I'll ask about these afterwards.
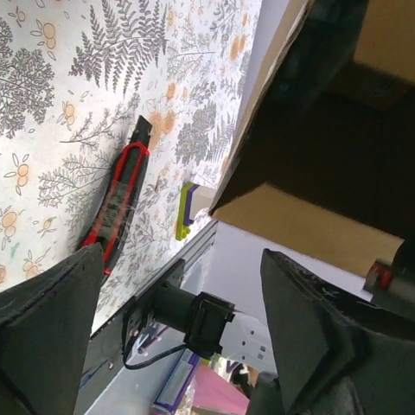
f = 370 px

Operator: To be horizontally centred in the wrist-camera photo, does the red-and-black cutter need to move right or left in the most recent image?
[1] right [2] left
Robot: [1] right
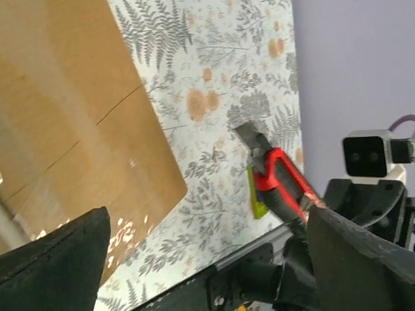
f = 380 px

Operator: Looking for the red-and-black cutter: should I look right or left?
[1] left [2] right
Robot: [2] right
